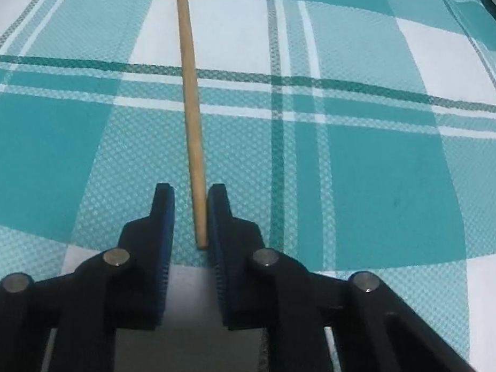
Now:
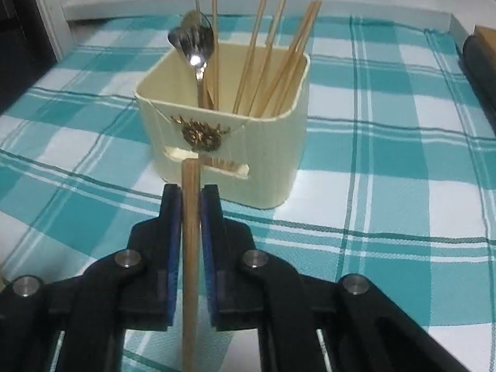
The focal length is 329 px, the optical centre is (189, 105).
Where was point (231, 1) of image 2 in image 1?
out of view
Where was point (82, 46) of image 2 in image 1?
out of view
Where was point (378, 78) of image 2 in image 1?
out of view
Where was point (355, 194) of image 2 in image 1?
out of view
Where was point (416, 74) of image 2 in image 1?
out of view
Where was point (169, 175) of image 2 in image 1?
out of view
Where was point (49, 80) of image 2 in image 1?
out of view
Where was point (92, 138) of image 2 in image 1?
out of view
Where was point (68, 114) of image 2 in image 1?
out of view
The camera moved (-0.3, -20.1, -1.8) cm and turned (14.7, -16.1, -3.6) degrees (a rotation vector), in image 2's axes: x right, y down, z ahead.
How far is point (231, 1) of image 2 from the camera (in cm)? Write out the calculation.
Same point in image 1: out of view, so can't triangulate
Estimated depth ≈ 72.3 cm
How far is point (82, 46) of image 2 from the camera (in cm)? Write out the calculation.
Same point in image 1: out of view, so can't triangulate
Estimated depth ≈ 76.3 cm
